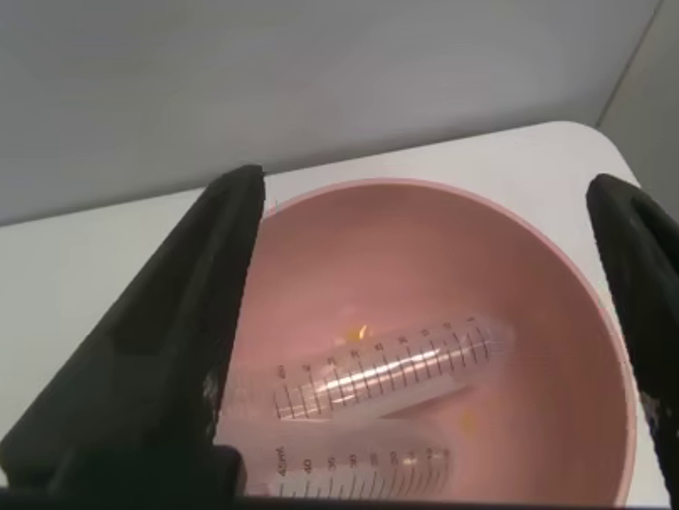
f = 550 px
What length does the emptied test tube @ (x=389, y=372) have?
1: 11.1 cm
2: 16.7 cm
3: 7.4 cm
1
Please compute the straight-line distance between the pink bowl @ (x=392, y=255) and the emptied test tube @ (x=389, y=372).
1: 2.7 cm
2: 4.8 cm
2
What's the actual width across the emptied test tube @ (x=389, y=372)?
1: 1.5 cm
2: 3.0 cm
2
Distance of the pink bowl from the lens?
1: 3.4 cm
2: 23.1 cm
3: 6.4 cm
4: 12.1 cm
2
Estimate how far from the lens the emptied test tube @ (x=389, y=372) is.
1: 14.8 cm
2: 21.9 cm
2
